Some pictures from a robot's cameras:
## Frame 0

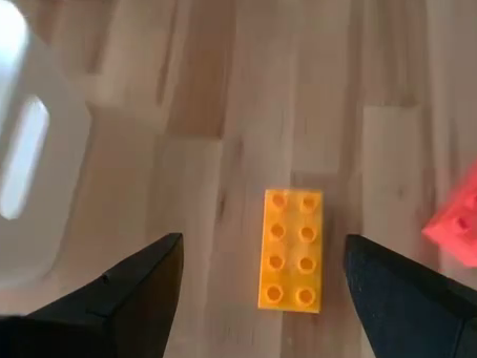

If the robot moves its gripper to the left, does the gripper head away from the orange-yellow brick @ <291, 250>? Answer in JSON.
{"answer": true}
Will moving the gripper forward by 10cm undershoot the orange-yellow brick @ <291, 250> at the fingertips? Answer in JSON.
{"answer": false}
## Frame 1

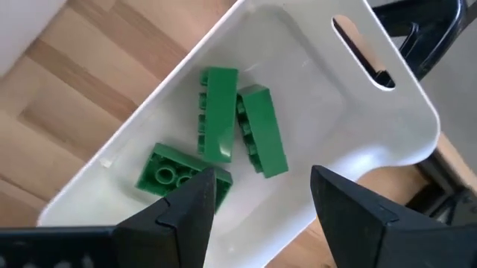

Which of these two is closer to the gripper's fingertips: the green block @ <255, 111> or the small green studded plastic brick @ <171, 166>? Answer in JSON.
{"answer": "green block"}
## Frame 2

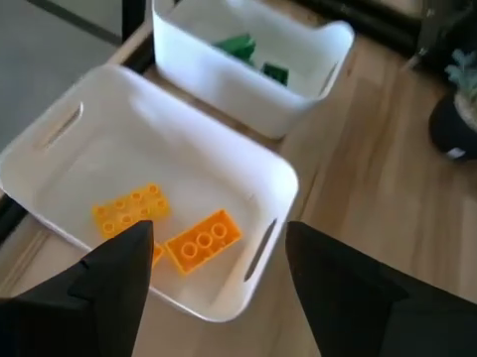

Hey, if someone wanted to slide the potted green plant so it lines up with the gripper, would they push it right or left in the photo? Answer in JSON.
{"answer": "left"}
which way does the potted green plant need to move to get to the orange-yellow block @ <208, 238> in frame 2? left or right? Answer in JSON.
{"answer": "left"}
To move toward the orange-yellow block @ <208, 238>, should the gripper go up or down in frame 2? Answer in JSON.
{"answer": "down"}
